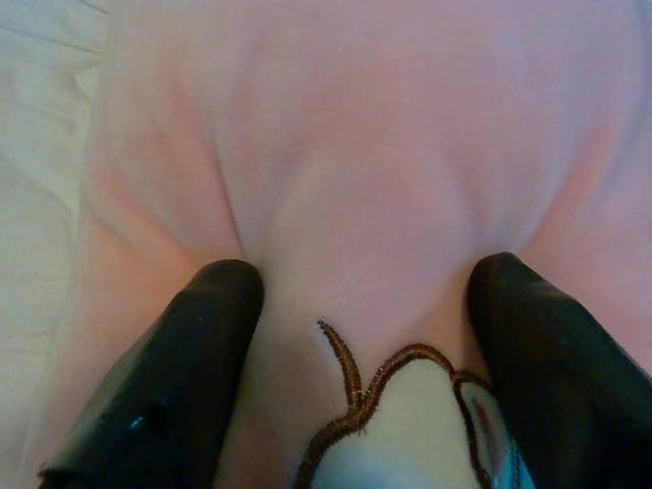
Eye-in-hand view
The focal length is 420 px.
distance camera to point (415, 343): 8.1 cm
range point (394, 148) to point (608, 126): 5.3 cm
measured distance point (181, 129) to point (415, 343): 7.6 cm
